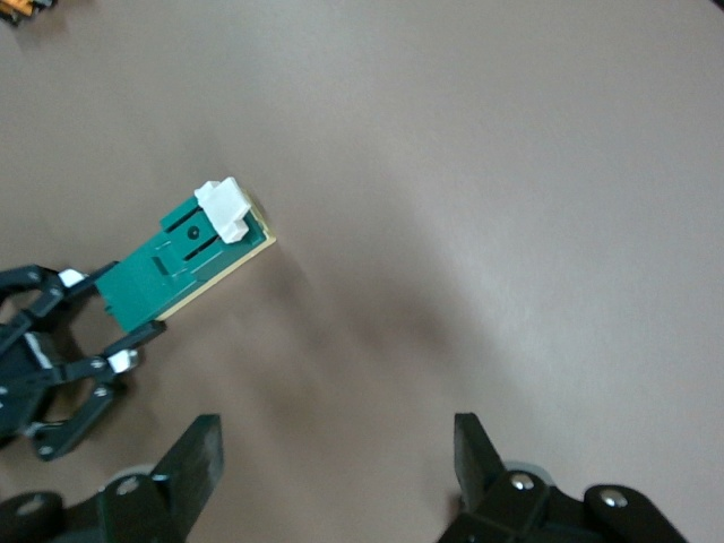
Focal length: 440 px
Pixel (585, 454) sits 0.275 metres from the camera.
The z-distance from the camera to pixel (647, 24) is 0.273 metres.
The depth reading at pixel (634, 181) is 0.273 metres.
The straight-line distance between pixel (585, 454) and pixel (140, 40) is 0.431 metres.
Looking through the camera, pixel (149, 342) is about 0.328 metres away.
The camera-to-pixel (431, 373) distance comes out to 0.292 metres.
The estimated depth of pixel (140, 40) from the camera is 0.332 metres.
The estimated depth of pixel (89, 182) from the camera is 0.337 metres.
